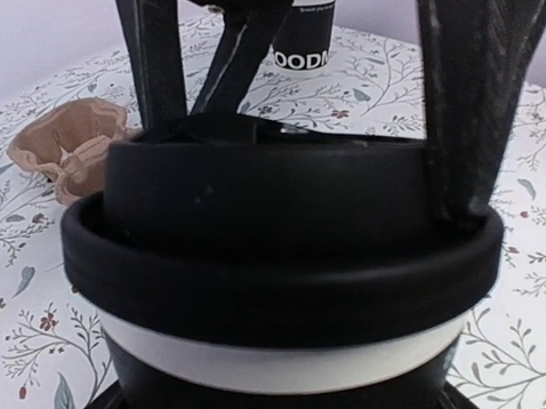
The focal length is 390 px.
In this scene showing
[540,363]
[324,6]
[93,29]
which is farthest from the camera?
[93,29]

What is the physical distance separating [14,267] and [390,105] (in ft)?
1.237

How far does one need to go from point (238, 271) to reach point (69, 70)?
638 millimetres

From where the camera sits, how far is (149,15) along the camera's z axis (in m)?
0.087

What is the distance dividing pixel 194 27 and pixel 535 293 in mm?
648

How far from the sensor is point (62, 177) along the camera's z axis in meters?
0.250

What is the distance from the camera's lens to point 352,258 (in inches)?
1.80

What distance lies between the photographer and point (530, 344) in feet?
0.595

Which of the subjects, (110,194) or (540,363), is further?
(540,363)

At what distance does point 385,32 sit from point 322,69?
8.48 inches

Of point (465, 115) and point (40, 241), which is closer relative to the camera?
point (465, 115)

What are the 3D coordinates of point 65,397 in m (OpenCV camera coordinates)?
(-0.114, 0.105, 0.176)

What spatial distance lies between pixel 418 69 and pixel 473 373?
401 millimetres

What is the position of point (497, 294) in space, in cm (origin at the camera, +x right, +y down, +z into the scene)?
(13.9, 5.6, 21.0)

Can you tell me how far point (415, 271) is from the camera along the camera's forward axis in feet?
0.145

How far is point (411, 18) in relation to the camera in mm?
547

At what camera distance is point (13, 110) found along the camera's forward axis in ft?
1.498

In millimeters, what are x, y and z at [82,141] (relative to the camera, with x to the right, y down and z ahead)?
(-187, -62, 348)

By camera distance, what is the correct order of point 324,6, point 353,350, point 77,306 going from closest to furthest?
point 353,350, point 77,306, point 324,6

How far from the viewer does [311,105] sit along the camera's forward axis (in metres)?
0.391

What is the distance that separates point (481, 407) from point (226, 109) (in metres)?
0.184

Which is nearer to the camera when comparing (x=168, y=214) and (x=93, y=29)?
(x=168, y=214)

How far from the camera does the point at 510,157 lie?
313mm
